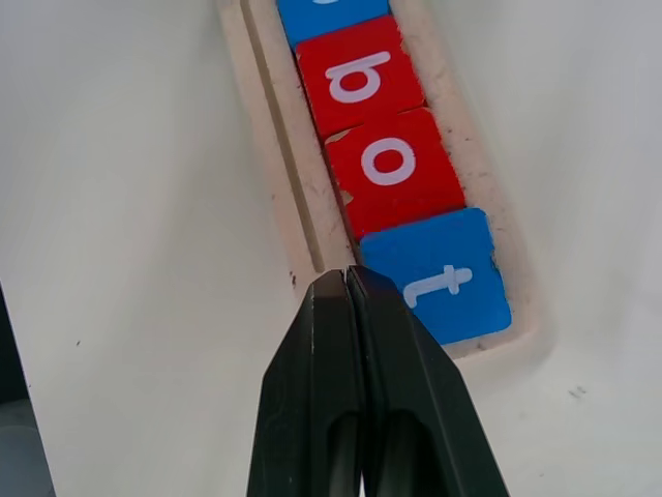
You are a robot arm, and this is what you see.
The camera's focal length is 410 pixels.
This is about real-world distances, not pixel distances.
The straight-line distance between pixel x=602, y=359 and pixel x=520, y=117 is 8 cm.
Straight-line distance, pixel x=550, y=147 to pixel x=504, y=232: 4 cm.
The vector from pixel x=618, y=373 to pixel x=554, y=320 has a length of 2 cm.
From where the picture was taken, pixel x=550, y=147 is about 13 cm away.
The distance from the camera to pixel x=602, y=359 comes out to 11 cm.
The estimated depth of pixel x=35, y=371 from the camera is 13 cm.
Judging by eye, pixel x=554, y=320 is 12 cm from the camera.
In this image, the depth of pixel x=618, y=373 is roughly 11 cm.
